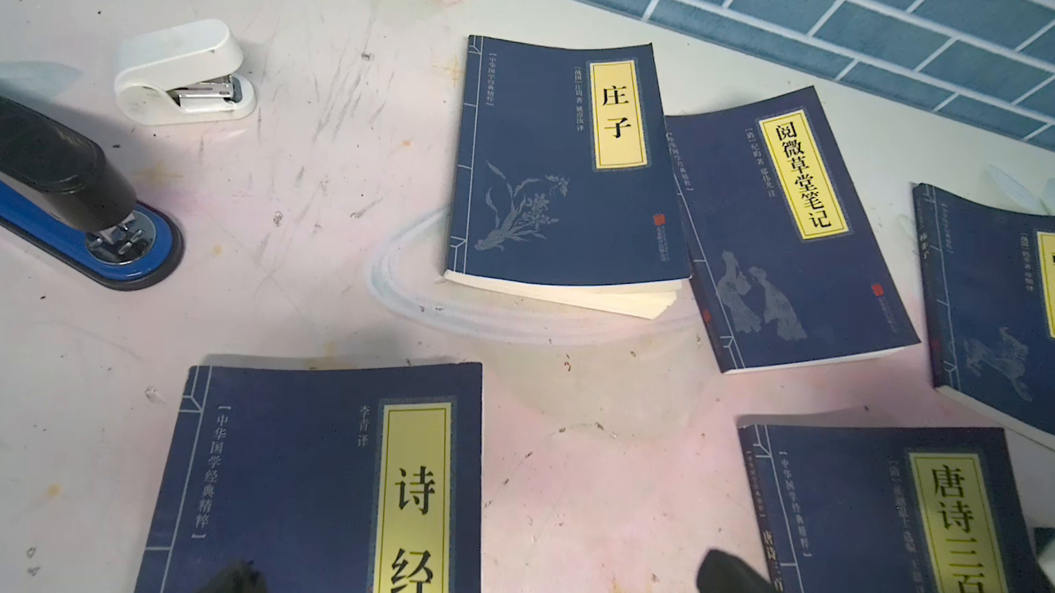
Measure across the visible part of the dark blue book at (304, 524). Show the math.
True size ≈ 12.7 cm
Edges: (151, 524), (479, 524)
Size in the image = 479 - 151 = 328 px
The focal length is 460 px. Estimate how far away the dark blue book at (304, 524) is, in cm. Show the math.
Depth = focal length × true size / size in the image = 460 × 12.7 / 328 = 17.8 cm
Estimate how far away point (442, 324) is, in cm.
24.5
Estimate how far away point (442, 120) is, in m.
0.300
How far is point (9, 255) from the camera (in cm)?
21.2
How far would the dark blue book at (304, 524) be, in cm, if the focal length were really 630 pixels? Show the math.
Depth = focal length × true size / size in the image = 630 × 12.7 / 328 = 24.4 cm
